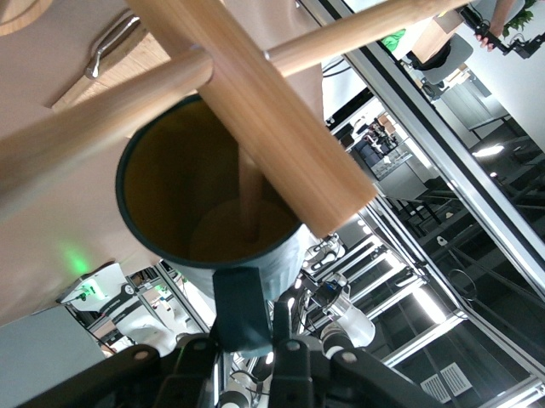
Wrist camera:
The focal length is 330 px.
[request] If someone blew on the cup from the side facing the middle of the photo, which way would it drift in the image, left or right?
A. right B. left
[reply] B
[request] After the wrist spins the camera 180 degrees about its viewing axis, where does the cup appear, right or left?
A. right B. left
[reply] A
